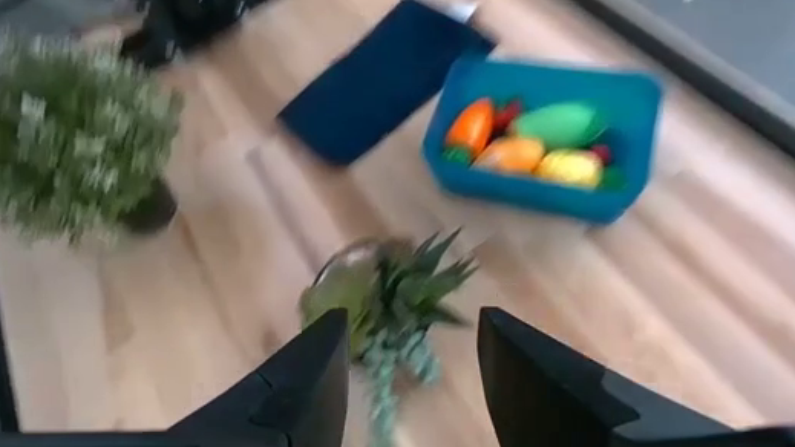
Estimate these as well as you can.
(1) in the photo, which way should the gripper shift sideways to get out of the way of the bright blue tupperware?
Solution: Left
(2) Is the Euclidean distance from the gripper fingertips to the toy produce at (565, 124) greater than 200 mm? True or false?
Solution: True
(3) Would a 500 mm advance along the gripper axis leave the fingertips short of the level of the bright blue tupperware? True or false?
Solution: False
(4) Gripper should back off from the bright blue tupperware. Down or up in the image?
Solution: Down
